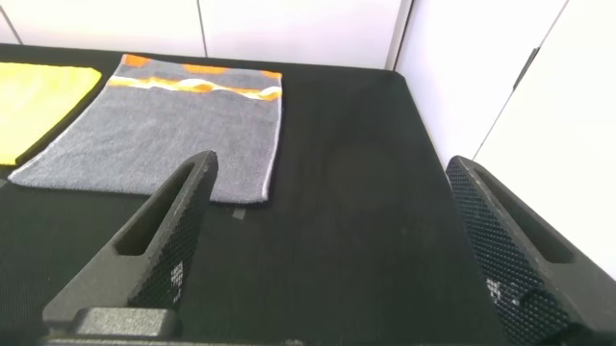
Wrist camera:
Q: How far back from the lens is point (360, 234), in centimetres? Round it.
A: 37 centimetres
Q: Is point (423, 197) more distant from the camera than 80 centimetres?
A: no
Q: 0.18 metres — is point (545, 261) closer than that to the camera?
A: yes
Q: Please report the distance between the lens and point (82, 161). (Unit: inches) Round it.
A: 17 inches
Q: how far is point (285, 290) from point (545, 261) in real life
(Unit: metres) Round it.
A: 0.27 metres
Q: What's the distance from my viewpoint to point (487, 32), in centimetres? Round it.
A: 38 centimetres
